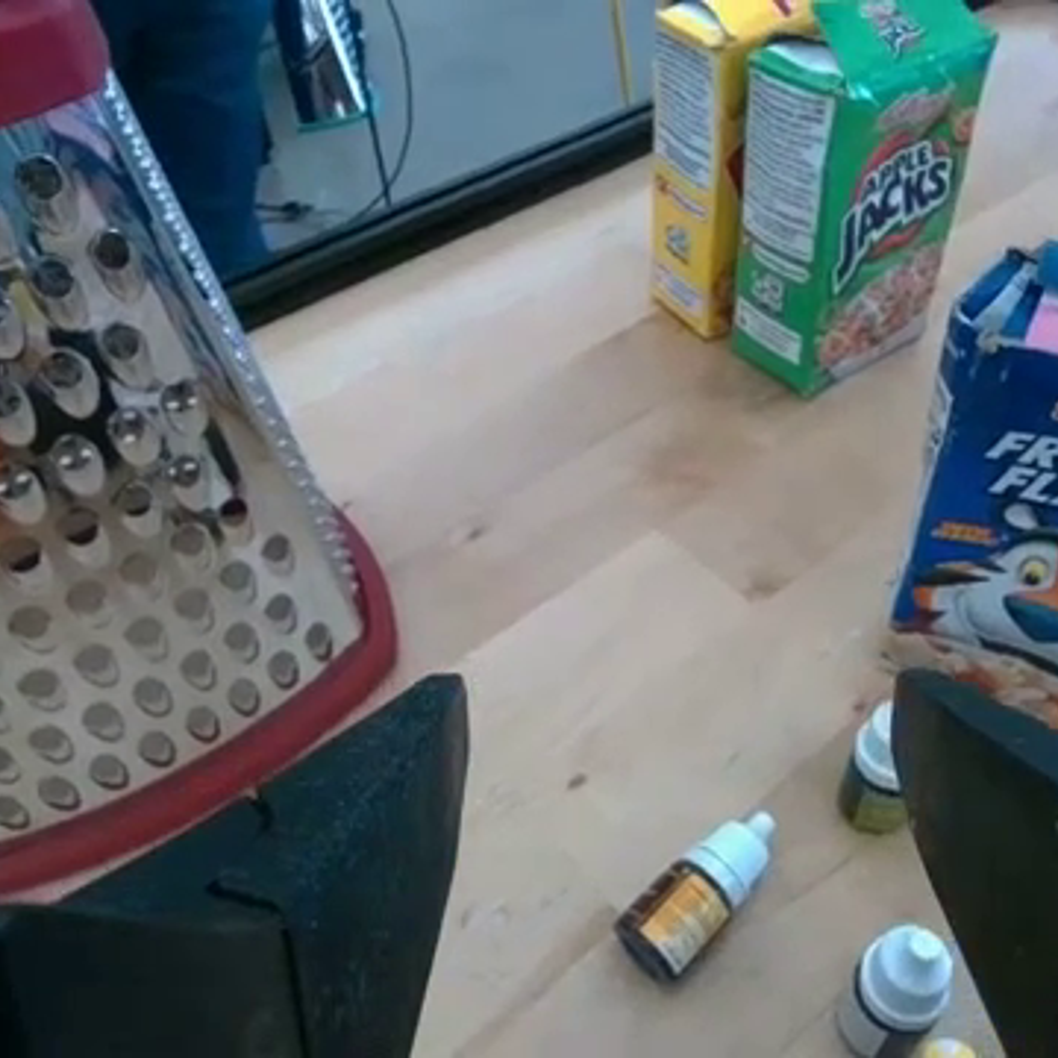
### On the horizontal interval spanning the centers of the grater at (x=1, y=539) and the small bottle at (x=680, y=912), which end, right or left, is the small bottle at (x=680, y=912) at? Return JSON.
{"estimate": "right"}

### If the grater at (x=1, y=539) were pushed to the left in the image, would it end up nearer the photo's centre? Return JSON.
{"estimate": "no"}

